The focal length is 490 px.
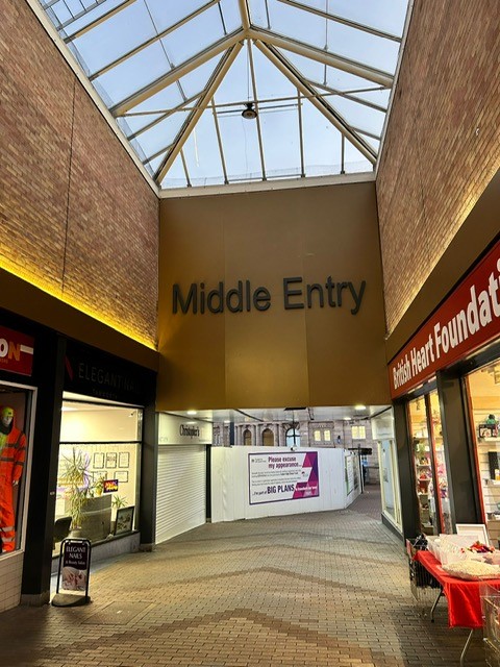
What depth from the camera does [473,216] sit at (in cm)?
466

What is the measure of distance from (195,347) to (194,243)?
106 inches

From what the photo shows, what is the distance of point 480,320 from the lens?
185 inches

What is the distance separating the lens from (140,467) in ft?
35.0

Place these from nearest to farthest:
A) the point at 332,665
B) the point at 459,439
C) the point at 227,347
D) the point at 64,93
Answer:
the point at 332,665, the point at 459,439, the point at 64,93, the point at 227,347

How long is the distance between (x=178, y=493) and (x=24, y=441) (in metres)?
5.99

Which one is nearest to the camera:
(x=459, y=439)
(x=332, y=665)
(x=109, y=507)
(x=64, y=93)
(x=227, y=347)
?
(x=332, y=665)

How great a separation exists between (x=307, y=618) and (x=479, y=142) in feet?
18.8

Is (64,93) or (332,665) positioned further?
(64,93)

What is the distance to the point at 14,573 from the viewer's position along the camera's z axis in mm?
6605

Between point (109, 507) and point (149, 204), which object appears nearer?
point (109, 507)

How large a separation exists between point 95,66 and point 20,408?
21.9 ft

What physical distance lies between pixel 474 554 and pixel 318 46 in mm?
10113

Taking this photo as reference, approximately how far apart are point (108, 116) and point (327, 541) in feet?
33.7

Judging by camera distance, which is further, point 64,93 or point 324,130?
point 324,130

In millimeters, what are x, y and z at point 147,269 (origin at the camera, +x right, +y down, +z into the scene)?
(-2474, -1545, 11750)

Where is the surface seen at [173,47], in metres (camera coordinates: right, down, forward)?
(-1.61, -6.00, 10.23)

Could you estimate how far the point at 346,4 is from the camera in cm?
917

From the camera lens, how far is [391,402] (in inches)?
428

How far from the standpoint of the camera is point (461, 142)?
5508 millimetres

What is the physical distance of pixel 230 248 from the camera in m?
12.3

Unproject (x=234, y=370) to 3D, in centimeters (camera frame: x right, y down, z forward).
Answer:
(-36, 88, 1156)

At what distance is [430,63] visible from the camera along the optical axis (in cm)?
671
